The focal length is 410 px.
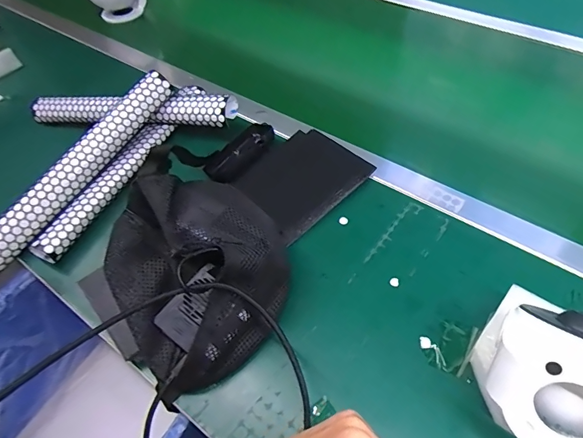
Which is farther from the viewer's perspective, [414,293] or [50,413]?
[50,413]

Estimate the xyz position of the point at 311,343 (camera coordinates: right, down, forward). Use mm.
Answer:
(21, 125, 409)

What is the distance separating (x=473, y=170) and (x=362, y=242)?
5.024ft

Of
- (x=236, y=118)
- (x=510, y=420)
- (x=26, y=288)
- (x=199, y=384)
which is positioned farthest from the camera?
(x=26, y=288)

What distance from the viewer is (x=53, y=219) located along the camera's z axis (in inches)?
20.54

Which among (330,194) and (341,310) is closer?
(341,310)

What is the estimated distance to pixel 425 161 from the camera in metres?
1.821

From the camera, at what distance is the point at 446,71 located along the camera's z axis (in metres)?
1.561

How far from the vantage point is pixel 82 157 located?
0.537 meters

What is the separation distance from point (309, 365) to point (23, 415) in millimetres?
653

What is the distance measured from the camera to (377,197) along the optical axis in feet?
1.677

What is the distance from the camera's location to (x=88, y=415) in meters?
0.863

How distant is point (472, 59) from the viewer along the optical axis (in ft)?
4.984

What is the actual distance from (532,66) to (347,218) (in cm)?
143.7

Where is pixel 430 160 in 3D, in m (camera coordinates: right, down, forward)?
(0.641, -0.266, 1.816)

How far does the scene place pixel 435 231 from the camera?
474mm

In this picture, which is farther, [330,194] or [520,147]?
[520,147]

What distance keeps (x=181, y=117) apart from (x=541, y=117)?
1570 millimetres

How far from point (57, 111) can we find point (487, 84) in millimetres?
1524

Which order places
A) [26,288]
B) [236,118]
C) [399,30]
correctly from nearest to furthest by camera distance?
[236,118], [26,288], [399,30]

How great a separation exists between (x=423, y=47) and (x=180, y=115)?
1.239 meters

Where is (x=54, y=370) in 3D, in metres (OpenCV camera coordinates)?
(-0.421, 0.272, 0.769)

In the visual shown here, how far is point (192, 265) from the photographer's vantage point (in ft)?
1.367
